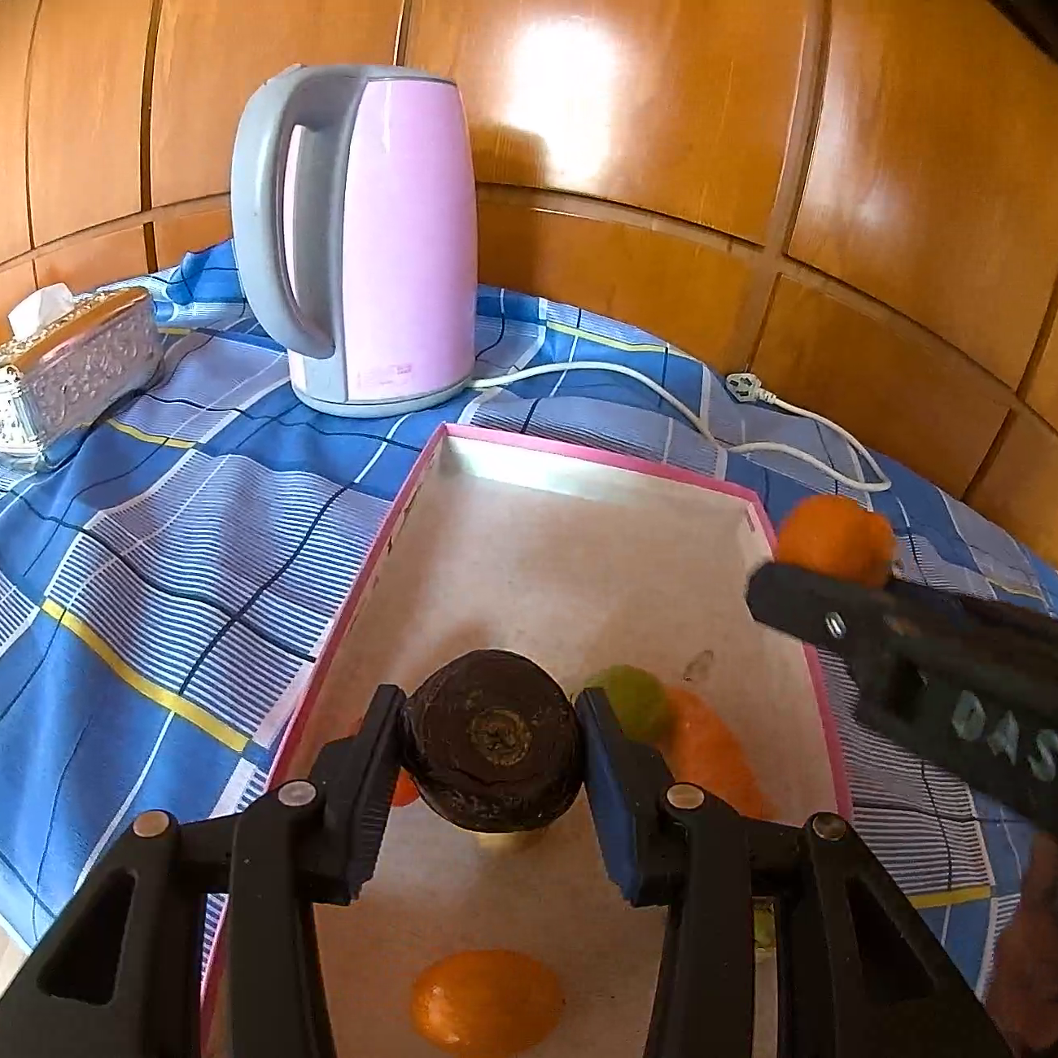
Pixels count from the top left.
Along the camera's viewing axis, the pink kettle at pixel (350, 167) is 20 cm out.
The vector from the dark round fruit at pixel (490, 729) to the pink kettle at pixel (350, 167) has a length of 28 cm.
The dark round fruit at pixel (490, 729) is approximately 4 cm in width.
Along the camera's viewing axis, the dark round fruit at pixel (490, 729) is 10 cm out.
